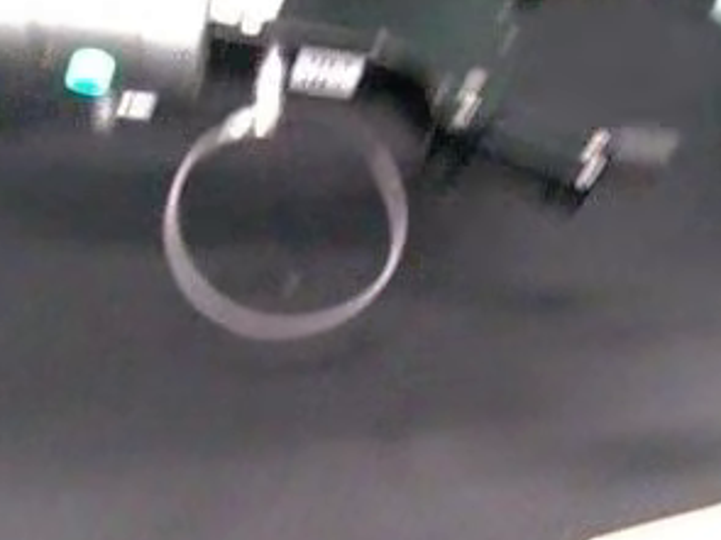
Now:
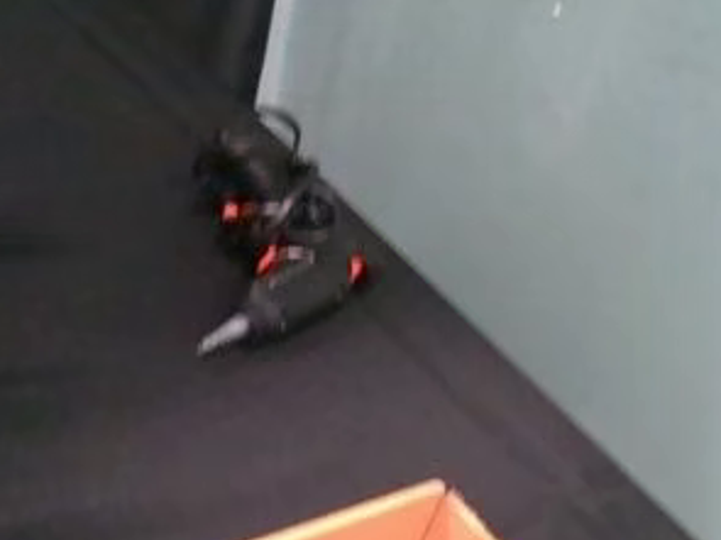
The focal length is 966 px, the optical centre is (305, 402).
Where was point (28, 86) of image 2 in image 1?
[544, 29]
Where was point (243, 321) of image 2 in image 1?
out of view
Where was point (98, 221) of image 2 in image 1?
hidden
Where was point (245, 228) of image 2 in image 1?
out of view
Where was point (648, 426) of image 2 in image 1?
out of view
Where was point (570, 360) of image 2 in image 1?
out of view
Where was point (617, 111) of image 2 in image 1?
out of view
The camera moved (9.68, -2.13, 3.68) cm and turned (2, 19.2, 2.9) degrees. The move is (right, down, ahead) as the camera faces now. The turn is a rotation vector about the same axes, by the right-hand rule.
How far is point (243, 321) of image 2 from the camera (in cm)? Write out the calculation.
Match in image 1: out of view, so can't triangulate
Depth by eye ≈ 42.2 cm
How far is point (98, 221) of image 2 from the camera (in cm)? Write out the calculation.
Match in image 1: hidden, so can't triangulate
Depth by eye ≈ 47.9 cm
